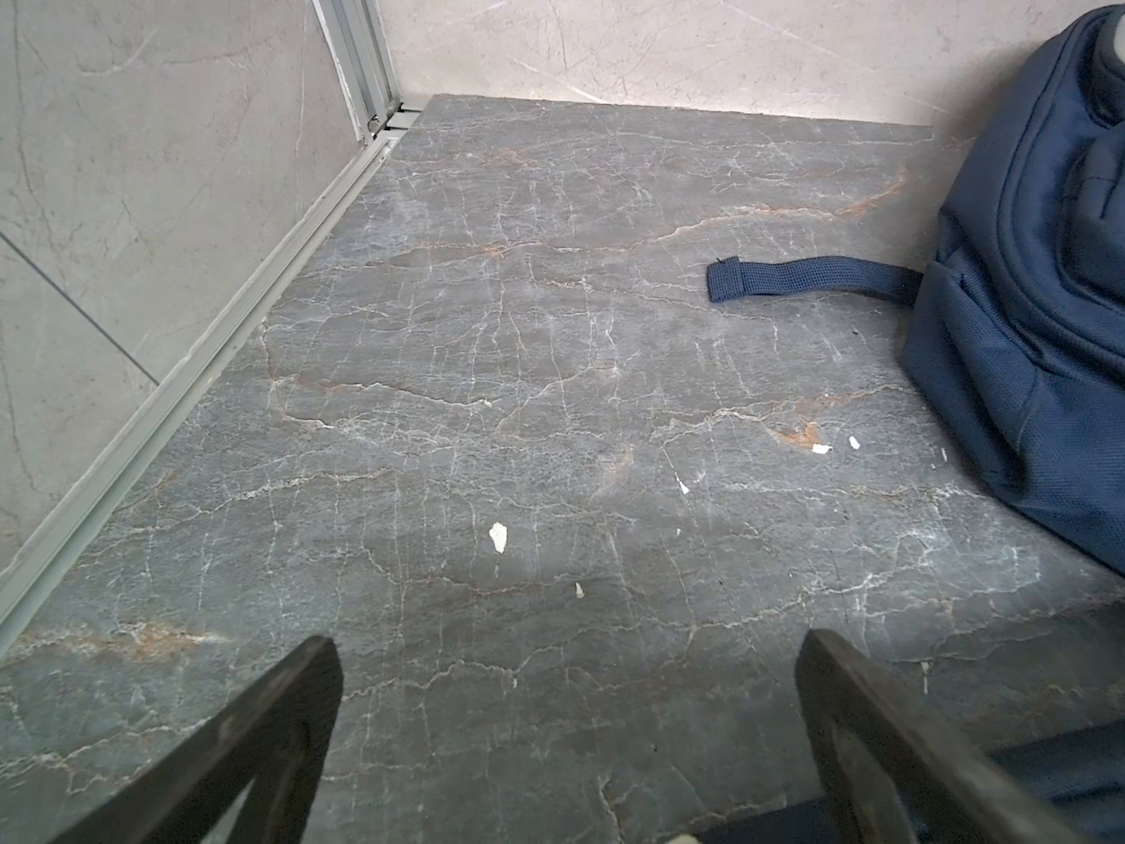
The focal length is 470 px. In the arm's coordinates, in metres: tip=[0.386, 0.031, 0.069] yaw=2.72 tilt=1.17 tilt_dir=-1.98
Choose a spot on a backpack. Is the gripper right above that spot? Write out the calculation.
Backpack: pixel (1074, 349)
Going straight down, the gripper lands at: (575, 723)
Offset right in the image ≈ 0.166 m
Offset up in the image ≈ 0.090 m
Image right, in the arm's axes = (cos(yaw), sin(yaw)) = (cos(2.72), sin(2.72)) = (-0.912, 0.409)
Image up, in the arm's axes = (-sin(yaw), cos(yaw)) = (-0.409, -0.912)
Move = offset right * image right + offset up * image up = 0.166 * (-0.912, 0.409) + 0.090 * (-0.409, -0.912) = (-0.188, -0.014) m
Target = tip + move = (0.386, 0.031) + (-0.188, -0.014) = (0.198, 0.017) m
Distance to move = sqrt((-0.188)^2 + (-0.014)^2) = 0.189 m
Lined up (within 0.02 m)? 0.189 >= 0.02, so no
